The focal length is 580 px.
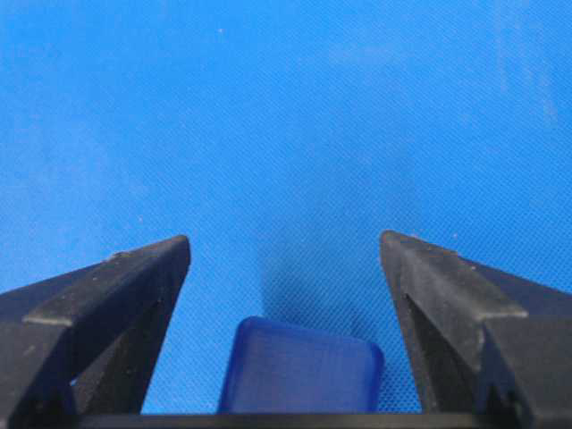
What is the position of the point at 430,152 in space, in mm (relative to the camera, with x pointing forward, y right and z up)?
(210, 53, 25)

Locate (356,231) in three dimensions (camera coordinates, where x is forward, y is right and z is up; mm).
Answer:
(203, 25, -3)

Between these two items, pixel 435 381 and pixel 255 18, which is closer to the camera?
pixel 435 381

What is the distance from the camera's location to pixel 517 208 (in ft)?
0.660

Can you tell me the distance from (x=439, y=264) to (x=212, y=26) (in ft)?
0.516

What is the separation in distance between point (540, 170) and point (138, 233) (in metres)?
0.143

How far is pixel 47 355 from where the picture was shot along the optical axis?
0.078m

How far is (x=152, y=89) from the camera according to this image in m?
0.224

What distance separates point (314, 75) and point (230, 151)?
4.4 cm

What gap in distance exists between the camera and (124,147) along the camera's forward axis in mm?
217

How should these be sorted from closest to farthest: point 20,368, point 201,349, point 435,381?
1. point 20,368
2. point 435,381
3. point 201,349

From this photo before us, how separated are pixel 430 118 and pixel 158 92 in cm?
10.3

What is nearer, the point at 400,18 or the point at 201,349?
the point at 201,349

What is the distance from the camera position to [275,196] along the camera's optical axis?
0.208 meters

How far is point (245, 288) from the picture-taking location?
198 millimetres

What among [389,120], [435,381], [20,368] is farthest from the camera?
[389,120]

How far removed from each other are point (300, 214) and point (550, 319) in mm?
128

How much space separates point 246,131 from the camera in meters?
0.216

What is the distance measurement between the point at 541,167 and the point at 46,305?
0.173m

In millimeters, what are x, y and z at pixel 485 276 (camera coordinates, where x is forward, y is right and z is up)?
(103, 36, -10)

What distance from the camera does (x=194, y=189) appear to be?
0.210m

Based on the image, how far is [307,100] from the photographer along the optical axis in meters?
0.219

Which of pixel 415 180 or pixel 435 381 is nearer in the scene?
pixel 435 381
